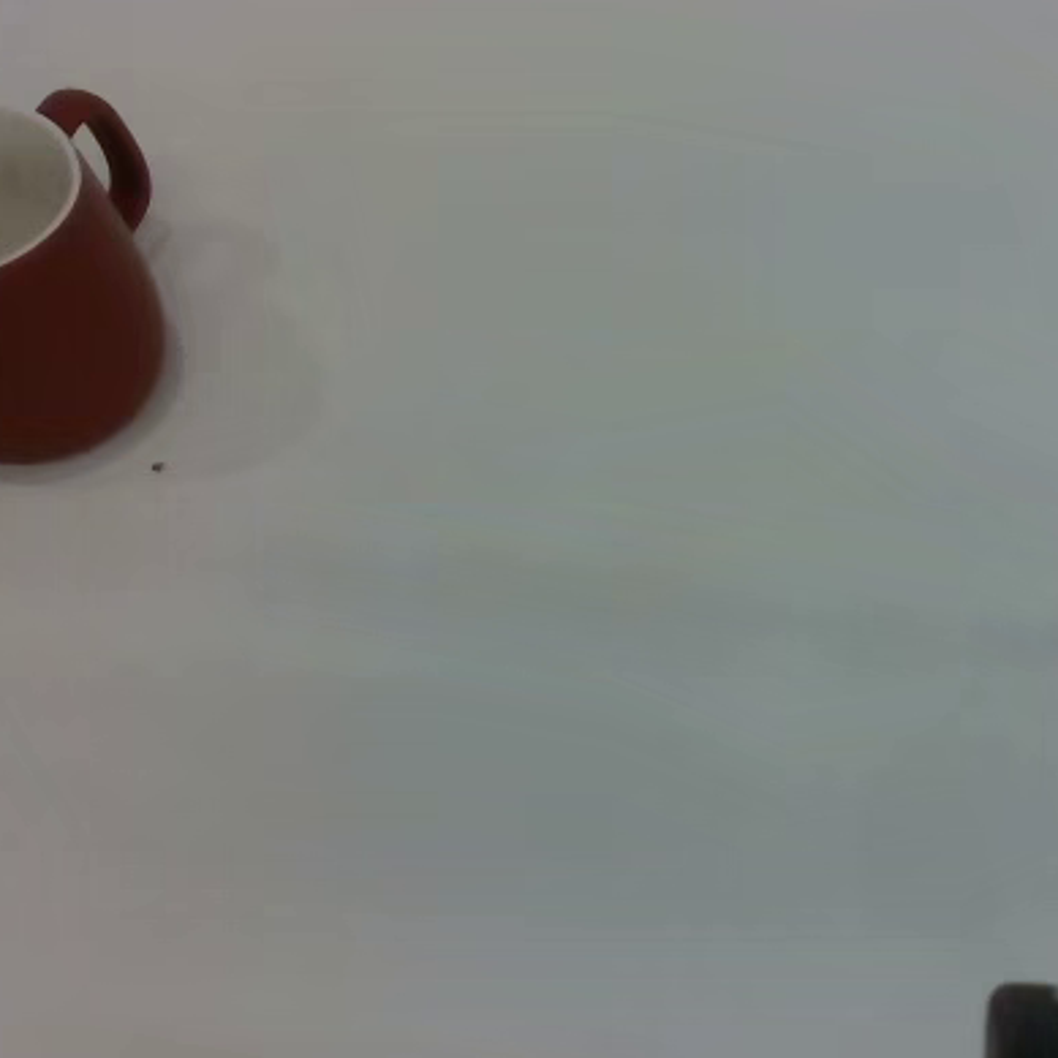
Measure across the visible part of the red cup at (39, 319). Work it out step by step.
Real size ≈ 11.2 cm
Opposite edges: (39, 107), (39, 461)
Size in the image = 461 - 107 = 354 px
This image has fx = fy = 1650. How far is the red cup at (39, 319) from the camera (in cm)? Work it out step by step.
Depth = focal length * real size / size in the image = 1650 * 11.2 / 354 = 52.2 cm
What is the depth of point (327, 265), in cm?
61.2
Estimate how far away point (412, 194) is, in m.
0.631
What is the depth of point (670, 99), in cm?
66.0
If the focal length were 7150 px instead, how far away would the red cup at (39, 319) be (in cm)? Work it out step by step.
Depth = focal length * real size / size in the image = 7150 * 11.2 / 354 = 226.2 cm
